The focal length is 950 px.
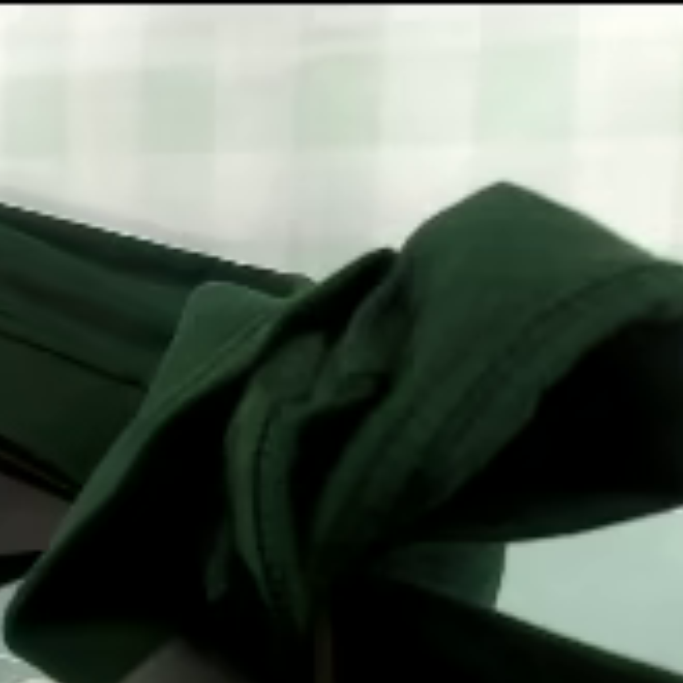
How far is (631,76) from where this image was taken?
0.376 m

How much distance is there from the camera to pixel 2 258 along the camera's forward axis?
1.474 ft

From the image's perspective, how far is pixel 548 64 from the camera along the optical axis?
386 mm

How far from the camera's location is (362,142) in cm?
41.4

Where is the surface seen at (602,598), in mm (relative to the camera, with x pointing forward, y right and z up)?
(377, 103, -102)

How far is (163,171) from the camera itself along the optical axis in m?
0.446

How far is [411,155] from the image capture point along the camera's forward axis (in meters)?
0.406

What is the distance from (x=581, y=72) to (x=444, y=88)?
54 millimetres

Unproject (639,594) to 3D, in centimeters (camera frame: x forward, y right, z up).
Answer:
(37.2, 11.6, -9.9)

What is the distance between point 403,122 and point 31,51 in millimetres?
197

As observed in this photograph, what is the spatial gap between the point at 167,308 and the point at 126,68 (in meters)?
0.121

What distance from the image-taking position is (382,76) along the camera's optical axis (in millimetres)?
410

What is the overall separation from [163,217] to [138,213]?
0.044ft

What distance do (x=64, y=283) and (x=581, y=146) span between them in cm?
23.5

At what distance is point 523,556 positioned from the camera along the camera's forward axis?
38.7cm

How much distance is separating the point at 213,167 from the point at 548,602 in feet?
0.787

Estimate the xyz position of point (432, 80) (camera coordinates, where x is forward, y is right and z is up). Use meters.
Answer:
(0.403, 0.037, 0.108)

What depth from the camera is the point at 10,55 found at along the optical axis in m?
0.475
